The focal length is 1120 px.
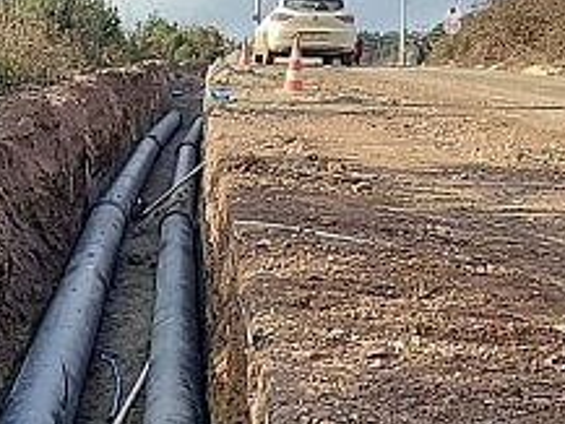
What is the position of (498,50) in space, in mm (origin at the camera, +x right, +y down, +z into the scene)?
(4968, -3737, 27694)

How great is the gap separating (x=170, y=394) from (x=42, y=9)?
38.3ft

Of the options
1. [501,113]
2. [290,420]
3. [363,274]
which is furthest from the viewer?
[501,113]

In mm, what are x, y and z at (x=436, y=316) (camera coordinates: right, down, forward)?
(463, 322, 3511)

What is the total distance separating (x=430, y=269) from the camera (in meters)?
4.14

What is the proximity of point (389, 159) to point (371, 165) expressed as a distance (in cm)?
25

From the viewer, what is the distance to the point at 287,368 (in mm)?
3058

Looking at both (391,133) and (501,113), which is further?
(501,113)

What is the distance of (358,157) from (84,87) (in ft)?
17.0

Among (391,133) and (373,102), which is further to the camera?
(373,102)

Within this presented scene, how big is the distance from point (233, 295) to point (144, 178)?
7.04m

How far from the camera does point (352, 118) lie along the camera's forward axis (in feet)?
32.5

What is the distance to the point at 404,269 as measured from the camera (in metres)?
4.13

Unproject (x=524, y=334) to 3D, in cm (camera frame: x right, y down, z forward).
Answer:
(69, 36, 334)

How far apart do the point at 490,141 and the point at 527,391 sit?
525cm

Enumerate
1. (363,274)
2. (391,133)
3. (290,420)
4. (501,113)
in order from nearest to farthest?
(290,420) < (363,274) < (391,133) < (501,113)

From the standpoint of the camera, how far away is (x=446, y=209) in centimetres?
540

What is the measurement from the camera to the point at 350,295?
149 inches

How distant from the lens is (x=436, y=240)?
4.66 m

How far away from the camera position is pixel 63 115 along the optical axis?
30.6 ft

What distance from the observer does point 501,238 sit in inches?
188

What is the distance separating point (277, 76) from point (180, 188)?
6.52 m

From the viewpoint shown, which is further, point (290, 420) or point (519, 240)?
point (519, 240)
